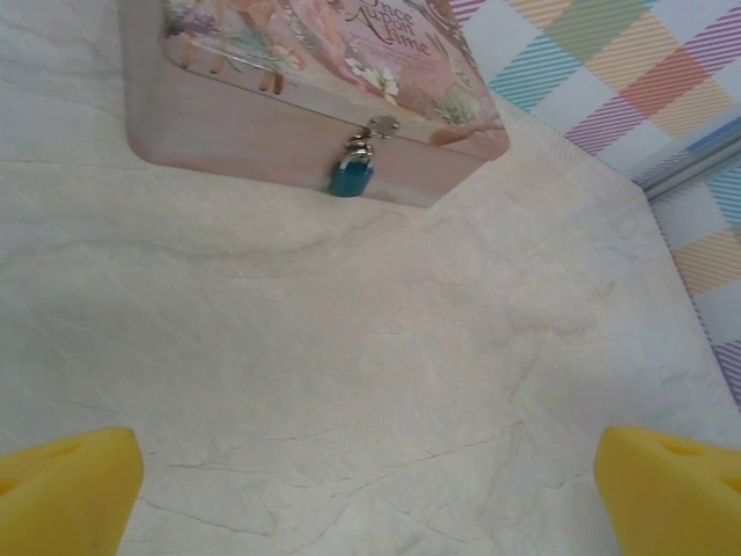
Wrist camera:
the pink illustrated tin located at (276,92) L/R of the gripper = left
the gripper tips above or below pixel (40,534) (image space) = above
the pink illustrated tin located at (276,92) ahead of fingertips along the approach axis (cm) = 17.2
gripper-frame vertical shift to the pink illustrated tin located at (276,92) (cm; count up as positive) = 5.7
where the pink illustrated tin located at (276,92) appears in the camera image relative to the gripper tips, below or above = above
